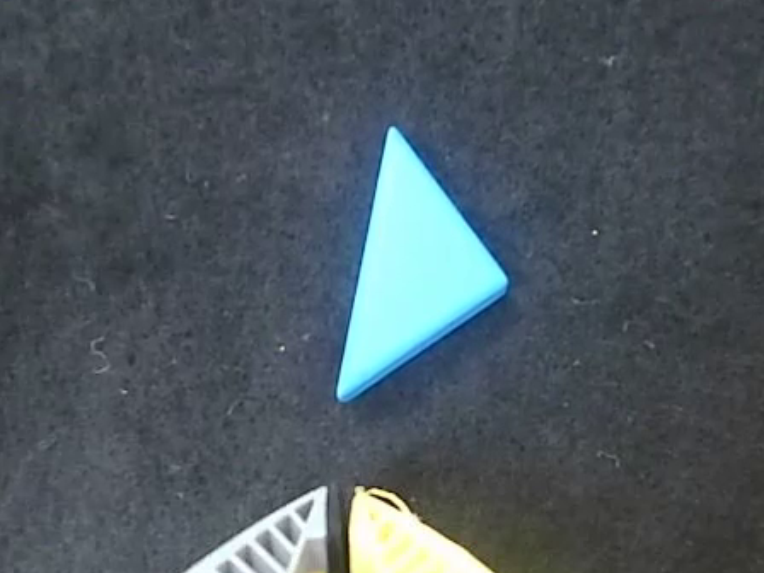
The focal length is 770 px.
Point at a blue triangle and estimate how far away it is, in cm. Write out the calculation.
Location: (416, 270)
Endpoints: (361, 263), (505, 291)
Span in the image = sqrt((505 - 361)**2 + (291 - 263)**2) = 147 px
Actual span ~ 2.4 cm
Distance from the camera = focal length * actual span / span in the image = 770 * 2.4 / 147 = 12.6 cm
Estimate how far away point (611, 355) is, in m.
0.131
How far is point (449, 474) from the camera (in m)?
0.132
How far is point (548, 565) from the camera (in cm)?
13.0
